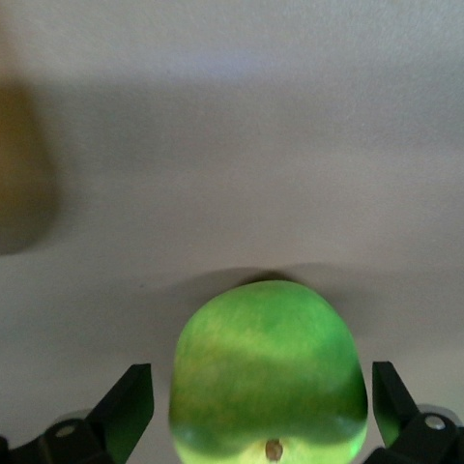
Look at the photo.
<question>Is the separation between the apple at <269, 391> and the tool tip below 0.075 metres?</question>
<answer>Yes.</answer>
